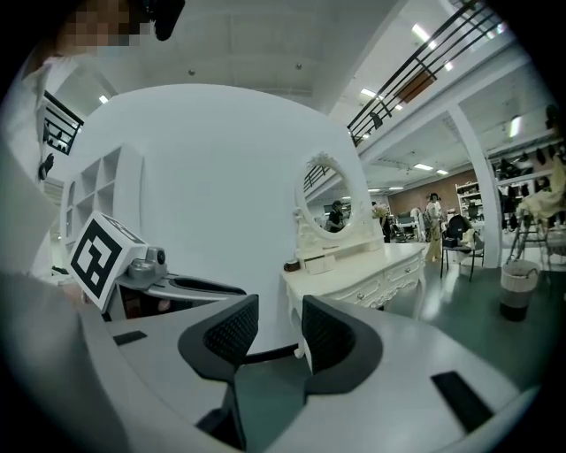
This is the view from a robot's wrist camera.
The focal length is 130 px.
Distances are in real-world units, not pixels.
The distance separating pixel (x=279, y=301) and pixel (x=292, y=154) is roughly 1127 millimetres.
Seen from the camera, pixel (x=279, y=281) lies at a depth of 902 millimetres.
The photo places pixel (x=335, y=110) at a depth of 3168 millimetres.
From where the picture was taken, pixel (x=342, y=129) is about 1127 millimetres away.
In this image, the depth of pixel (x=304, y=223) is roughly 931 millimetres.
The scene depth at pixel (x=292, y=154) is 983 millimetres.
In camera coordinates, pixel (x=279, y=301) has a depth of 890 millimetres.
